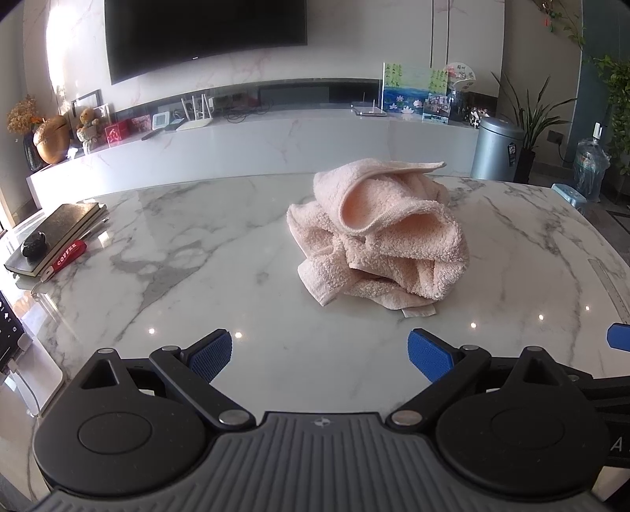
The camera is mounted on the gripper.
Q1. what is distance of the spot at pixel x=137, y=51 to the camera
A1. 1.068 metres.

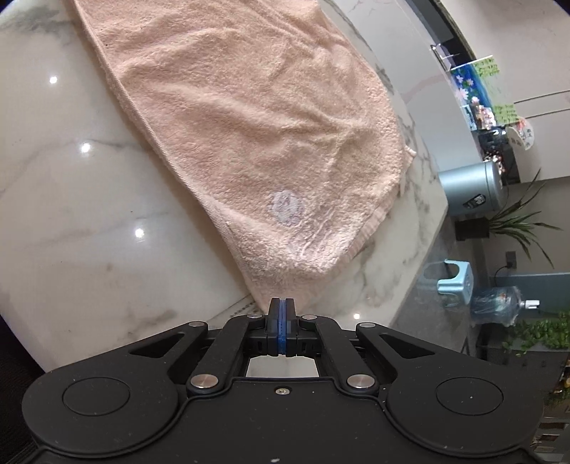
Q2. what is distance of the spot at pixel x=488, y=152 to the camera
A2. 1.082 metres.

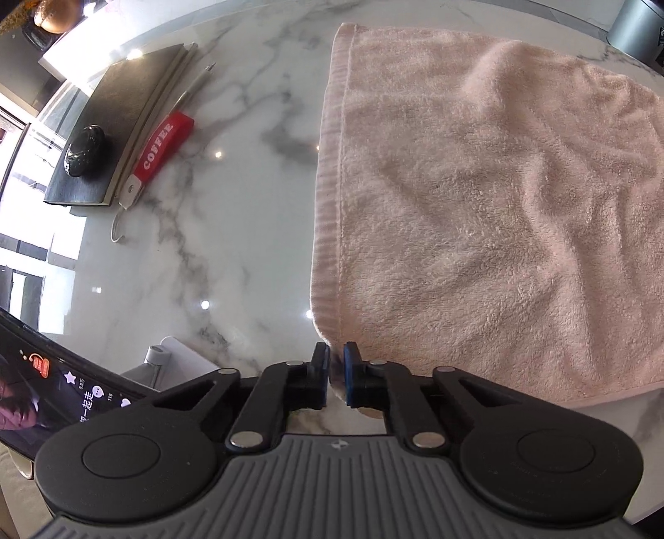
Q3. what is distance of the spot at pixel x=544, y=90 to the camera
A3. 0.195 metres.

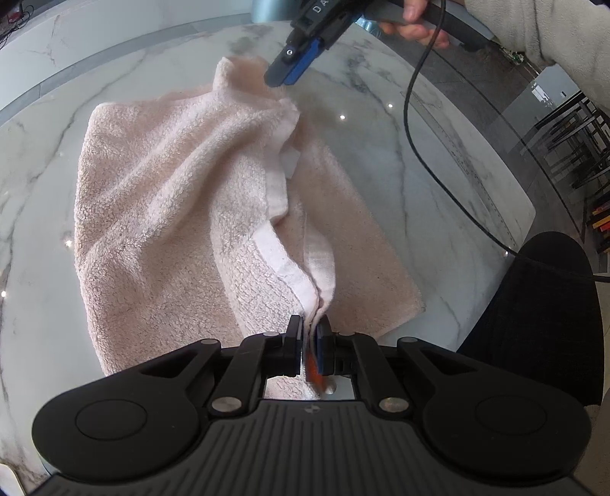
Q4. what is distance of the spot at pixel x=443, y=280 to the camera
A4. 0.278 metres.

